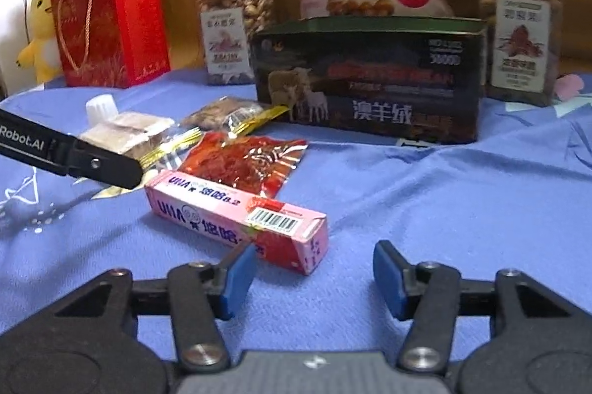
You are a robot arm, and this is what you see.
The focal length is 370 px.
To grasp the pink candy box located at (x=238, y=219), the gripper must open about 2.9cm.
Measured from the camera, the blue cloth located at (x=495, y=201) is 19.8cm away.
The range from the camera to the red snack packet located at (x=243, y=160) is 25.6cm.
